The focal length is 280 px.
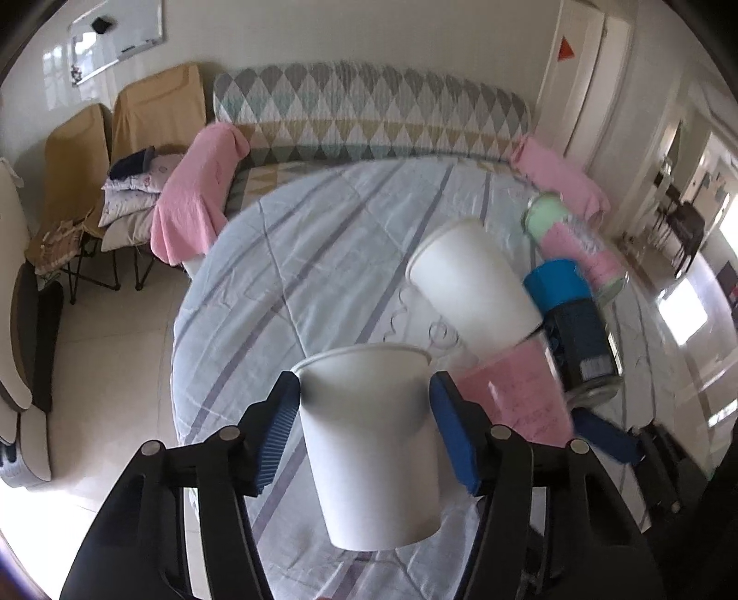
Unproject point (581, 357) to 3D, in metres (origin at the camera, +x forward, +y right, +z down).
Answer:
(0.141, 0.141, 0.034)

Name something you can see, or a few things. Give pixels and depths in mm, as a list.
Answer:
- white paper cup (369, 444): 98 mm
- patterned sofa (369, 111): 1010 mm

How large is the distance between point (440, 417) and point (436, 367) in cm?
9.1

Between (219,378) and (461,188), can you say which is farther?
(461,188)

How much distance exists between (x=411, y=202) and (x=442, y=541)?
0.314 m

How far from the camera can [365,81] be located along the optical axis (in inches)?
36.63

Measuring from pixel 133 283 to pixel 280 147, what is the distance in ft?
3.194

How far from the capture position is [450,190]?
1.086 ft

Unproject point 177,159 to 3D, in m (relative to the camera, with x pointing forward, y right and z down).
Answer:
(0.885, -0.771, -0.606)

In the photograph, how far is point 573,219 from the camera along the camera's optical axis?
224 mm

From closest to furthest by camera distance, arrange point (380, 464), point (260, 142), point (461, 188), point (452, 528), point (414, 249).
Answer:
point (380, 464)
point (452, 528)
point (414, 249)
point (461, 188)
point (260, 142)

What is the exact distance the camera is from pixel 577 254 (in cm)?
21.3

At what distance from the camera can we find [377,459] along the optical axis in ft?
0.317

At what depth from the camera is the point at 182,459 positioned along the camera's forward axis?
2.49 inches

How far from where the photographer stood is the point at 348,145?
1.089 metres

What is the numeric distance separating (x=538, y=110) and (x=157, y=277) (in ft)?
8.054

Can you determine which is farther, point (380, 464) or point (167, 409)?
point (167, 409)

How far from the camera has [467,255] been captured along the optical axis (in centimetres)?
17.0
